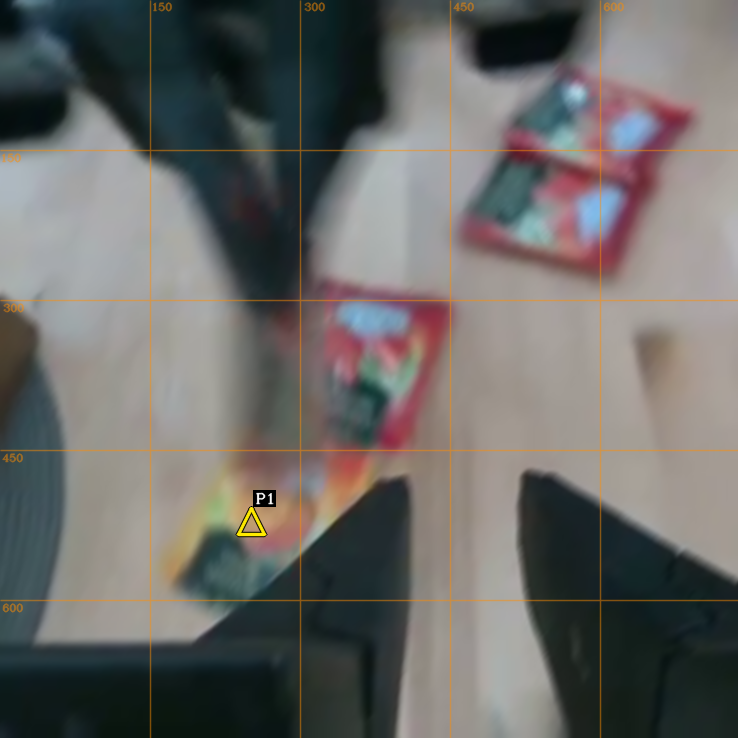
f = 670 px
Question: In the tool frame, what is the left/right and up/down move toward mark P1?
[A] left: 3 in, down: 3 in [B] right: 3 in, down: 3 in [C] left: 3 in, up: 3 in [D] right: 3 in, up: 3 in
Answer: [A] left: 3 in, down: 3 in

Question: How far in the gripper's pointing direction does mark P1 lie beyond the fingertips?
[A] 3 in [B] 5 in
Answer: [B] 5 in

